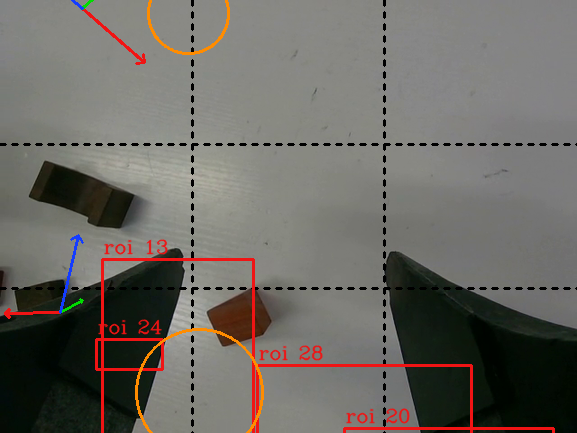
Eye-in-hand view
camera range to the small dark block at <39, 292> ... 26.5 centimeters
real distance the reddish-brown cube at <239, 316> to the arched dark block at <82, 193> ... 15.3 centimeters
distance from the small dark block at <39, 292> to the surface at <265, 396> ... 18.7 centimeters
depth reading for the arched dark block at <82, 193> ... 26.7 centimeters
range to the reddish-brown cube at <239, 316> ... 23.7 centimeters
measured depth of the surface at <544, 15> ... 27.0 centimeters
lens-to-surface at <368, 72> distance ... 27.5 centimeters
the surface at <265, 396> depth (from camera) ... 26.1 centimeters
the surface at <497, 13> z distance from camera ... 27.2 centimeters
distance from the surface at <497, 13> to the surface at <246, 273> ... 27.9 centimeters
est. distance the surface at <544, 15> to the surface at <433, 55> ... 9.0 centimeters
